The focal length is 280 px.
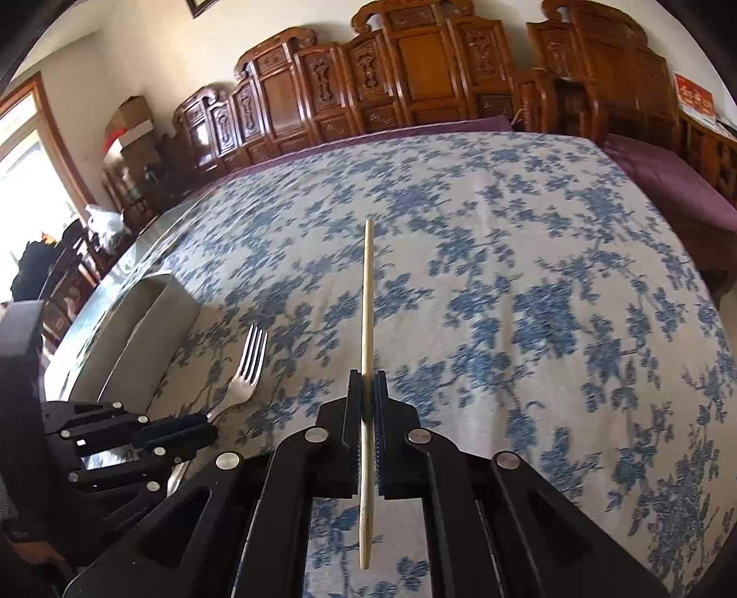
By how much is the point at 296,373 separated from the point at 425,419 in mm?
95

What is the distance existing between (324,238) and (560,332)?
245 mm

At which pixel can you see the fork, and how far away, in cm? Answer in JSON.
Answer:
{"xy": [249, 369], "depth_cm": 19.9}

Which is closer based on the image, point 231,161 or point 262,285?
point 262,285

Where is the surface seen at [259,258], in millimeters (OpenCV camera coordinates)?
(-128, -62, 318)

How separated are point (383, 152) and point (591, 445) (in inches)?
20.34

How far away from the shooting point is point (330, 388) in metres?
0.18

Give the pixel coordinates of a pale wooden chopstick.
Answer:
(366,294)

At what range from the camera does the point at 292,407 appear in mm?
174

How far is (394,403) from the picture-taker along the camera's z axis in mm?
99

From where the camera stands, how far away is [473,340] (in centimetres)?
17.0

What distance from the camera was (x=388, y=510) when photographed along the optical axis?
4.61 inches

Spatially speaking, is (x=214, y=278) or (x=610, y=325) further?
(x=214, y=278)

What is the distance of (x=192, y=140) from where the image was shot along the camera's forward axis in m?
1.37

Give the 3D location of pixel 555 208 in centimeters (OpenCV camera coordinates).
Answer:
(19.7, -10.7, 23.4)

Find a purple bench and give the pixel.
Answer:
[667, 185]

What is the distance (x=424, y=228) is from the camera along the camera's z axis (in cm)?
26.3

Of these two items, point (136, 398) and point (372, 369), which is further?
point (136, 398)

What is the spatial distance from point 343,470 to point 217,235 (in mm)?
470

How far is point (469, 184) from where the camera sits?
30.3 cm
